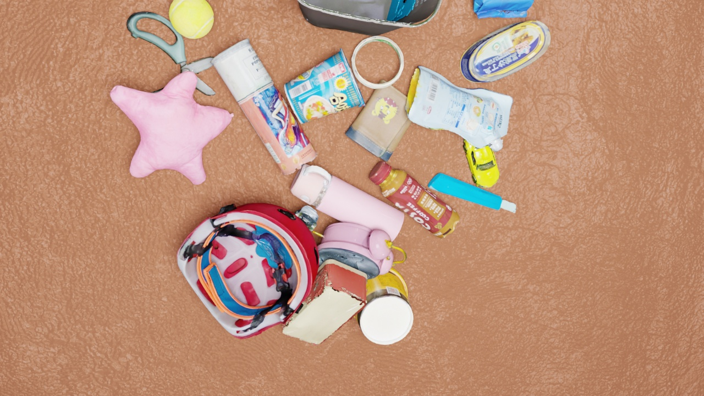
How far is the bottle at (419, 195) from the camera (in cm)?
89.1
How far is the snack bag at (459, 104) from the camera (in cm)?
85.8
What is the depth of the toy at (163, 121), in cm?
80.8
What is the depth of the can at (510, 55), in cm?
85.0
